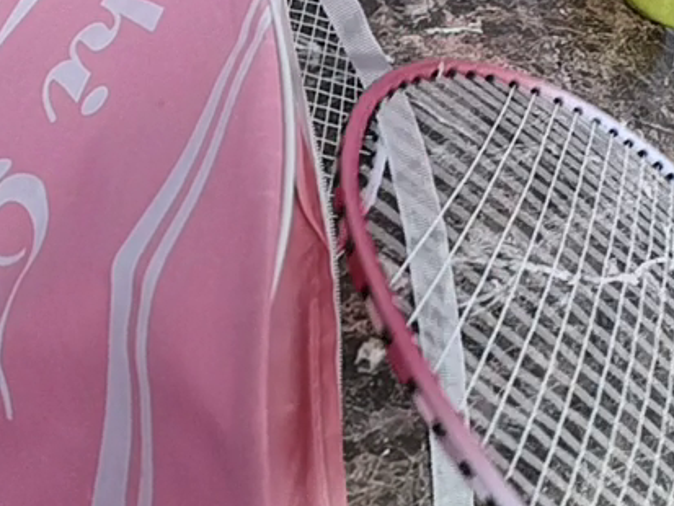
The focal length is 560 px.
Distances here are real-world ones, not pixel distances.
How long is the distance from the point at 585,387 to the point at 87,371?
0.750ft

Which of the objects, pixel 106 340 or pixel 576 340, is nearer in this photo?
pixel 106 340

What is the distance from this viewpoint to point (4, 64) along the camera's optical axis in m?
0.22

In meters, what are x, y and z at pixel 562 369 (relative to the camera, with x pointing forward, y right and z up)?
(0.257, 0.112, -0.054)

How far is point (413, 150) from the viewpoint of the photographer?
0.908 feet

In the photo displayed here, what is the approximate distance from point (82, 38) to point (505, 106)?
0.748 feet

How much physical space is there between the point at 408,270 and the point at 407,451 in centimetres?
7.9

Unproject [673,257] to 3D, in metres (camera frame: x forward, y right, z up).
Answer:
(0.311, 0.212, 0.002)

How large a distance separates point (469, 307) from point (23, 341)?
0.625 ft

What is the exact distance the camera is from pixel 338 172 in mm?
249

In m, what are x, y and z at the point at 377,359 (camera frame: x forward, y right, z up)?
(0.231, 0.017, -0.044)

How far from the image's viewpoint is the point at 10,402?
0.573 feet

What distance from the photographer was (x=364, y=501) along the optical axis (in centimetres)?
20.9

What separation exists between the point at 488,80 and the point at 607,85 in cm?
10.7

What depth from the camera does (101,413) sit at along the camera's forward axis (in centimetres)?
18.0

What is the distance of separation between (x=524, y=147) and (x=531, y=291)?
0.08 metres

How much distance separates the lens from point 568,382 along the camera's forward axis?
0.839 ft

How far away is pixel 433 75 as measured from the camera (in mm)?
301

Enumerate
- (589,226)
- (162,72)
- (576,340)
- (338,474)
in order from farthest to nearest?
1. (589,226)
2. (576,340)
3. (162,72)
4. (338,474)

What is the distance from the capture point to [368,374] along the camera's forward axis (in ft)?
0.75

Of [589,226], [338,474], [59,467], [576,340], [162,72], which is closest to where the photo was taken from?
[59,467]

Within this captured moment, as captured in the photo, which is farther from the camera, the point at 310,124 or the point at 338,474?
the point at 310,124

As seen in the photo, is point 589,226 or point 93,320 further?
point 589,226
